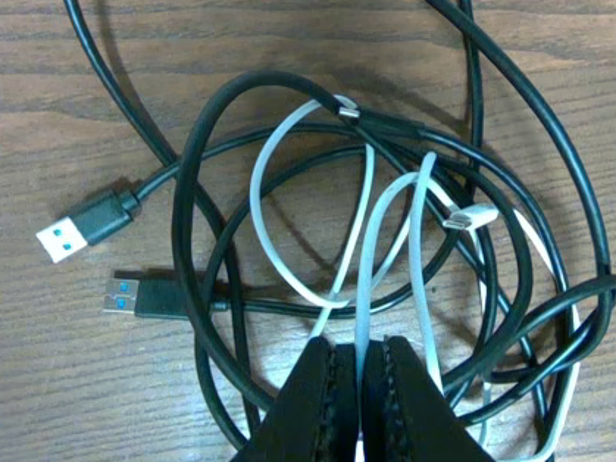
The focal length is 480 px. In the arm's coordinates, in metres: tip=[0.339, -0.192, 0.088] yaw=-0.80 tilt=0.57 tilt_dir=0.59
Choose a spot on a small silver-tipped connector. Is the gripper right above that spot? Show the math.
Small silver-tipped connector: at (474, 217)
Going straight down, the gripper lands at: (329, 307)
Gap right in the image ≈ 0.050 m
Gap up in the image ≈ 0.035 m
Image right, in the arm's axes = (cos(yaw), sin(yaw)) = (cos(-0.80), sin(-0.80)) = (0.697, -0.717)
Image up, in the arm's axes = (-sin(yaw), cos(yaw)) = (0.717, 0.697)
Move = gap right × image right + gap up × image up = 0.050 × (0.697, -0.717) + 0.035 × (0.717, 0.697) = (0.060, -0.011) m
New position = tip + move = (0.339, -0.192) + (0.060, -0.011) = (0.399, -0.203) m
Distance to move = √(0.060² + (-0.011)²) = 0.061 m
Lined up (within 0.02 m)? 0.061 ≥ 0.02, so no
